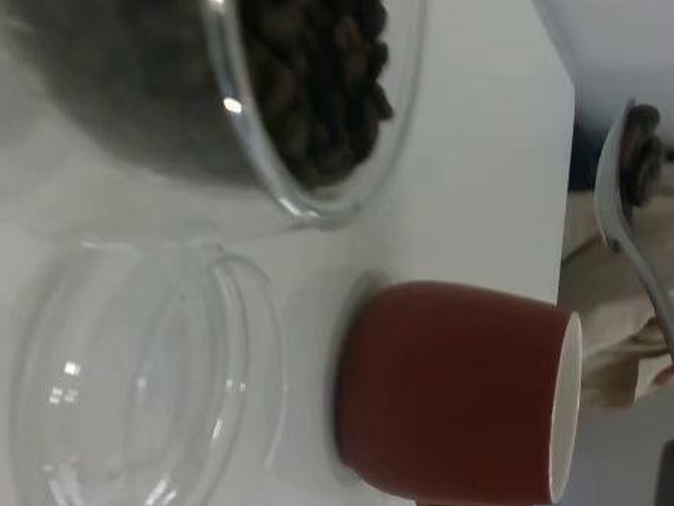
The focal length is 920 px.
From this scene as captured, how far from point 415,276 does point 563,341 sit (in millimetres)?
130

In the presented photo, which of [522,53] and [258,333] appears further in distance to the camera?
[522,53]

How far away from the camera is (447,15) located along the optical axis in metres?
0.49

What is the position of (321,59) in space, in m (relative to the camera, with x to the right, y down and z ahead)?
(-0.003, -0.033, 0.162)

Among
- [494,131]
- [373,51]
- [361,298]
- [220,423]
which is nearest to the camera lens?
[373,51]

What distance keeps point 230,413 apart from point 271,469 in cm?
4.1

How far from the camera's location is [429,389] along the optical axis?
1.121 ft

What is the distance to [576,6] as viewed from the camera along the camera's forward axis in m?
0.73

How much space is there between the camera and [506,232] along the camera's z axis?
2.173 ft

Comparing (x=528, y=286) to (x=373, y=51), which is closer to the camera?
(x=373, y=51)

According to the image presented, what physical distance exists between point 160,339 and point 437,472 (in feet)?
0.46

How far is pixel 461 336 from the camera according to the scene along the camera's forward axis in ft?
1.14

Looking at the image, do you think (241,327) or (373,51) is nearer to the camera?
(373,51)

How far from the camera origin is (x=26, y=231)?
0.20 m

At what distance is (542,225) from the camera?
80.1 centimetres

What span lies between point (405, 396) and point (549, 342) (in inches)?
2.29

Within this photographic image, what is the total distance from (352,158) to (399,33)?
0.911ft

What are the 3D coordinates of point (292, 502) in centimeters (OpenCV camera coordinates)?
(-1.6, 9.3, 34.0)

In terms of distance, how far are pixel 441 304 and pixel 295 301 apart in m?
0.07

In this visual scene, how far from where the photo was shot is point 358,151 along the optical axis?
0.16m

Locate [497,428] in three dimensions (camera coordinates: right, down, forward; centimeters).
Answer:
(5.9, 6.5, 33.3)

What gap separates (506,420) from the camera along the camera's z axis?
33.2 centimetres

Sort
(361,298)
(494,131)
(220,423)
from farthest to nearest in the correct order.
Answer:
1. (494,131)
2. (361,298)
3. (220,423)
